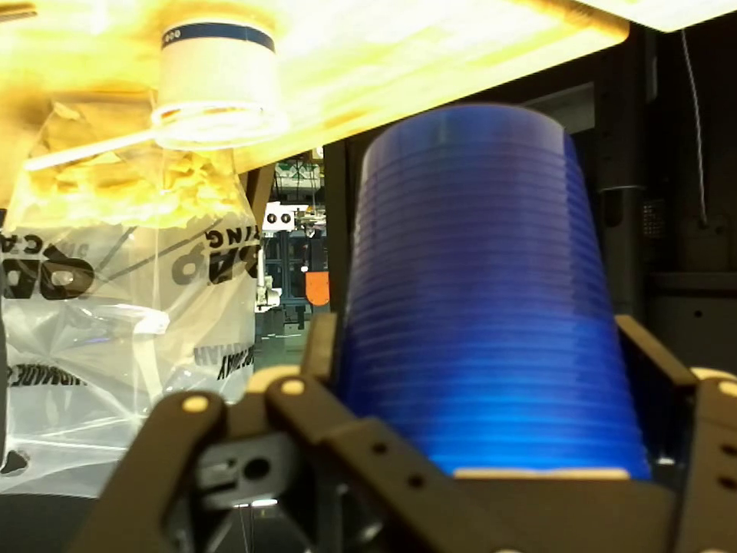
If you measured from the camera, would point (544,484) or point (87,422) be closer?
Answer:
point (544,484)
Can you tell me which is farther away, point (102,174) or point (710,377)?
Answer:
point (102,174)
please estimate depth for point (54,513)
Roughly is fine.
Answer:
5353 millimetres
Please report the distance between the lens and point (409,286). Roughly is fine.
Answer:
134 millimetres
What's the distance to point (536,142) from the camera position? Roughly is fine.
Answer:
151 millimetres
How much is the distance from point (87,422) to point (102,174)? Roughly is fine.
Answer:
241 millimetres
